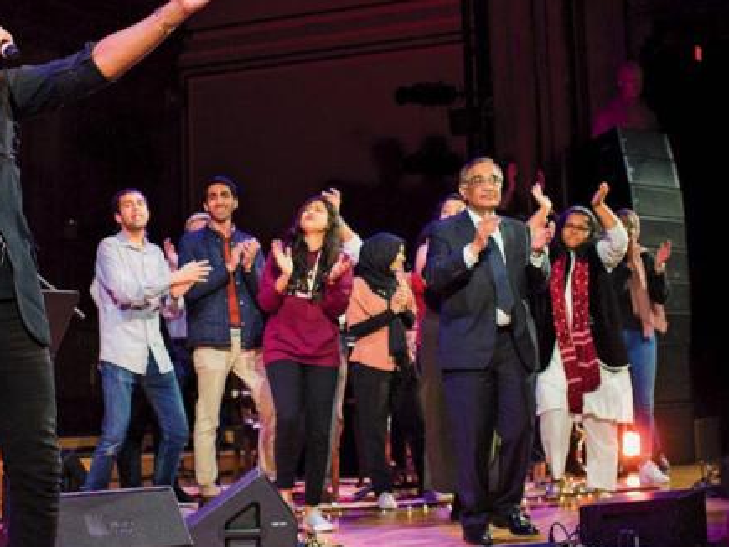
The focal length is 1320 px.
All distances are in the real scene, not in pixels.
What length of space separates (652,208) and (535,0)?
196cm

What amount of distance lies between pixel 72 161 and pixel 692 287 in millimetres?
6121

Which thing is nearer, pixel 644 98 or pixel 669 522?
pixel 669 522

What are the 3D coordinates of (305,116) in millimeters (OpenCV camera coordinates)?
(-652, -1740, 14599)

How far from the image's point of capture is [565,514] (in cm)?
661

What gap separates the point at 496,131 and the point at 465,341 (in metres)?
5.12

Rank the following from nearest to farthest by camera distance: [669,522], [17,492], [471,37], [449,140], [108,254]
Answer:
[17,492] → [669,522] → [108,254] → [471,37] → [449,140]

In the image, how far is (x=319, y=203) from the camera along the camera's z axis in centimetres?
656

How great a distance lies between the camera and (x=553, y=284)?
7.66 m

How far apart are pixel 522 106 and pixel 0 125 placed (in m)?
7.56

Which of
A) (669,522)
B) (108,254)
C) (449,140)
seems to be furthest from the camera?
(449,140)

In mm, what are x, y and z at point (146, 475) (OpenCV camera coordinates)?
(-1852, 1721, 11093)

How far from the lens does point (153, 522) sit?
173 inches

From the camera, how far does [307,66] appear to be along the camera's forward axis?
14.6m

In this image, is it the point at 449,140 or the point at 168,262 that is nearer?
the point at 168,262

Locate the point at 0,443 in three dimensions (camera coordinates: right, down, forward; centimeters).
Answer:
(-87, 41, 308)

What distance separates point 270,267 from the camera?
651cm

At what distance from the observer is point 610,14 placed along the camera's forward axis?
35.3 feet

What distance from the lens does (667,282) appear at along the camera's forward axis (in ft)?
30.1

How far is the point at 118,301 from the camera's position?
272 inches

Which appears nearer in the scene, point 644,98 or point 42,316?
point 42,316

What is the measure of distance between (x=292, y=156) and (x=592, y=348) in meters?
7.63

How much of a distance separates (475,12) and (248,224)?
5480mm
